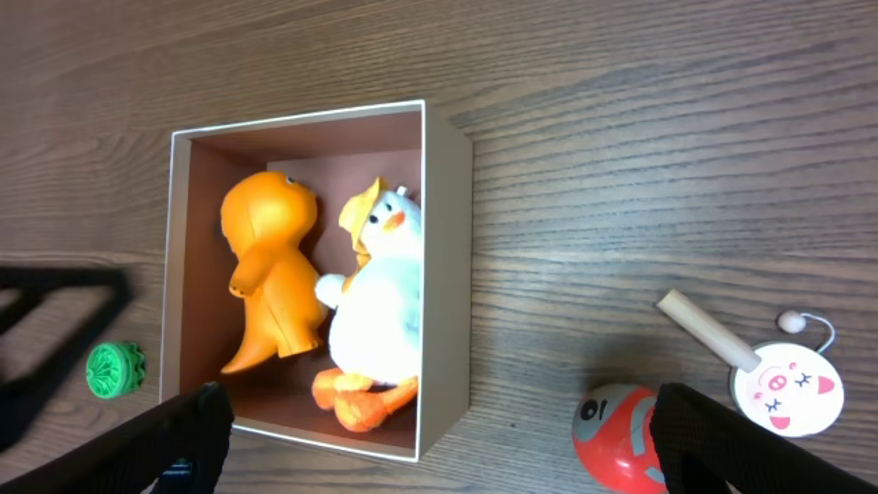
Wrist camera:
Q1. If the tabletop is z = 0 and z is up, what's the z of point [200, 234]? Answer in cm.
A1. Its height is 7.1 centimeters.

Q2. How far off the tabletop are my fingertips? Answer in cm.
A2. I'd estimate 21.5 centimeters.

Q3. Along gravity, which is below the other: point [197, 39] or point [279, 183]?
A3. It's point [197, 39].

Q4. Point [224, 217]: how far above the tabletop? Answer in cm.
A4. It's 6.1 centimeters up.

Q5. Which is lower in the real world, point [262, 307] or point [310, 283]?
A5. Point [310, 283] is lower.

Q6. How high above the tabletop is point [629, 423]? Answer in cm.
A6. Its height is 5.4 centimeters.

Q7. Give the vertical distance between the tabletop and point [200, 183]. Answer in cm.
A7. It's 7.5 centimeters up.

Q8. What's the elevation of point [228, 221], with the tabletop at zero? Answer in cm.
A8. Its height is 6.2 centimeters.

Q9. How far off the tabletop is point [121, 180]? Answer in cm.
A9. It's 0.0 centimeters up.

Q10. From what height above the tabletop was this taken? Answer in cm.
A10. It's 30.5 centimeters up.

